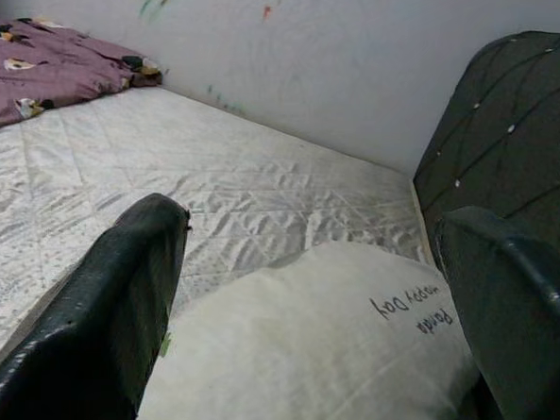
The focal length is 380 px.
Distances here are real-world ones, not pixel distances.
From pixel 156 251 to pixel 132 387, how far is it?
25mm

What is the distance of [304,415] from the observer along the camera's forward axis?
13.13 inches

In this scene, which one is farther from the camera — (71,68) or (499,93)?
(71,68)

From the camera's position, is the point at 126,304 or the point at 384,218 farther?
the point at 384,218

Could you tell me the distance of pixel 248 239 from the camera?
81.2 centimetres

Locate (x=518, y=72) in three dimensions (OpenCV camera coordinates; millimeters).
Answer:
(532, -307, 850)

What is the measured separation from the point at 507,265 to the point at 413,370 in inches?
15.23

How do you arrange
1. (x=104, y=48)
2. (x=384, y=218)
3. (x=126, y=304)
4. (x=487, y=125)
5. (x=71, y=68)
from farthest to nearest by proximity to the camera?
(x=104, y=48) > (x=71, y=68) > (x=384, y=218) > (x=487, y=125) > (x=126, y=304)

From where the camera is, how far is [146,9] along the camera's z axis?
140.9cm

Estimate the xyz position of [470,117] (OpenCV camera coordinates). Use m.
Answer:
(0.515, -0.250, 1.035)

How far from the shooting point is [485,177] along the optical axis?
0.827m

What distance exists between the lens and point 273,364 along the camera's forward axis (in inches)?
14.29

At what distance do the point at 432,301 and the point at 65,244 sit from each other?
0.580 m

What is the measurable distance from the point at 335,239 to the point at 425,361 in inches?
19.36

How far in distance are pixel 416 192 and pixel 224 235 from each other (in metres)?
0.745

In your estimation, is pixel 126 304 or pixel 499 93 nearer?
pixel 126 304

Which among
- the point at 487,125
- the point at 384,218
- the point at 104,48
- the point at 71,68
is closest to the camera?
the point at 487,125

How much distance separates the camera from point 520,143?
0.735 metres

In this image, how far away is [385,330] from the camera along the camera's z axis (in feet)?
1.441

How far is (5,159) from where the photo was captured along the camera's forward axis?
80.3 cm

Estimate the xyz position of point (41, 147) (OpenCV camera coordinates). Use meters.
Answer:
(-0.547, -0.143, 0.885)

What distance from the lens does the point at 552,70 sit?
72.9 centimetres

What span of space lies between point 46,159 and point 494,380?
0.956 meters
